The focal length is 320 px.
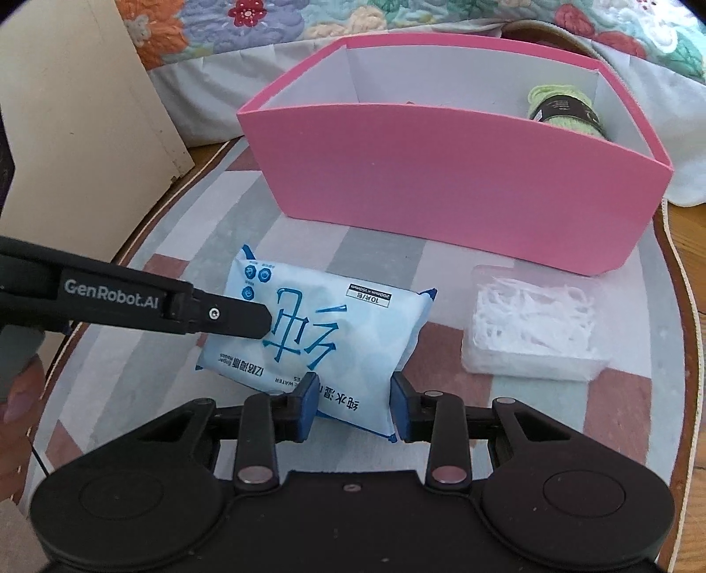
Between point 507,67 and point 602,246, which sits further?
point 507,67

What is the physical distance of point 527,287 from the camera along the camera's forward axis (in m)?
0.173

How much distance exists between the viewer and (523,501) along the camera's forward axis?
0.150 ft

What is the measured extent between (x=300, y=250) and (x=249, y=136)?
0.099 metres

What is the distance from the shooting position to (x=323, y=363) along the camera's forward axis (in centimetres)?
14.1

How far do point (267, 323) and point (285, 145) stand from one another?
0.131m

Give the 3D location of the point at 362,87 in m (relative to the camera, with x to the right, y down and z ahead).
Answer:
(0.012, -0.260, 0.329)

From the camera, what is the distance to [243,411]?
8.2cm

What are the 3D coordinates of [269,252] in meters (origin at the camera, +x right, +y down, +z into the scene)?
(-0.068, -0.044, 0.262)

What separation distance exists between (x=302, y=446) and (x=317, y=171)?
18.1cm

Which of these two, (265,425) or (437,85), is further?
(437,85)

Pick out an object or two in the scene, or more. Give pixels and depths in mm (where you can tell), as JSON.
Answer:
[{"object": "green yarn ball", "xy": [565, 108], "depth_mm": 194}, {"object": "beige cabinet", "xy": [66, 146]}, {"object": "pink box", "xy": [450, 190], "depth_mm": 188}]

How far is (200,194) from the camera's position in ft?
1.121

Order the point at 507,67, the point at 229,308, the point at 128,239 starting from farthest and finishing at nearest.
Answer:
the point at 128,239
the point at 507,67
the point at 229,308

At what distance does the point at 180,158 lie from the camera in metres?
0.371

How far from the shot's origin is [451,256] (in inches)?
8.94

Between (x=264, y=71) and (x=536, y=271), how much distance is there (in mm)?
392

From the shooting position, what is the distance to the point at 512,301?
0.561ft
